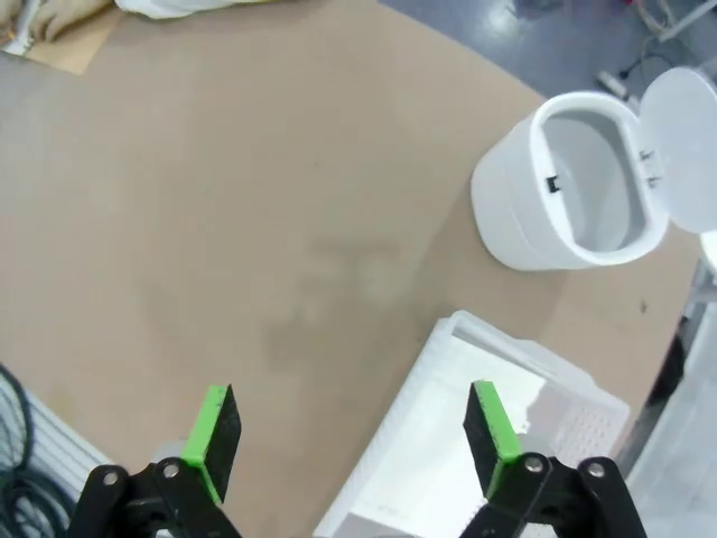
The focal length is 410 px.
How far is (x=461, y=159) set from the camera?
38.7 centimetres

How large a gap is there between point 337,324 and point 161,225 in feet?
0.656

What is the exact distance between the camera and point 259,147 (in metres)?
0.376

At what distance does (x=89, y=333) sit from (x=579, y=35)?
189.0 cm

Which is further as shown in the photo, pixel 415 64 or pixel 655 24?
pixel 655 24

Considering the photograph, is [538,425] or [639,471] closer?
[538,425]

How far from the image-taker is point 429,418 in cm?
38.1

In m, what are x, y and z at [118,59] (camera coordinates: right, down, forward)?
(-0.282, -0.258, 0.366)

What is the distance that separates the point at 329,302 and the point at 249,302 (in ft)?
0.250

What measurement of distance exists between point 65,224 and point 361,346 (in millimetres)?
348

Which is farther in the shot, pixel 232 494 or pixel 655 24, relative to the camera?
pixel 655 24

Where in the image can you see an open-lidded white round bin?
(560, 191)

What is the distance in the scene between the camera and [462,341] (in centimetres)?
37.9

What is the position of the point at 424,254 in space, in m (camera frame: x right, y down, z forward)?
(0.061, -0.025, 0.384)

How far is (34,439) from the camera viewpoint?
365 millimetres

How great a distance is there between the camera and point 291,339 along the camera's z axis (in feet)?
1.236

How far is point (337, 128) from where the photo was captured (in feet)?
1.247

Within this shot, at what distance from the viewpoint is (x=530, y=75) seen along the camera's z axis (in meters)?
1.307
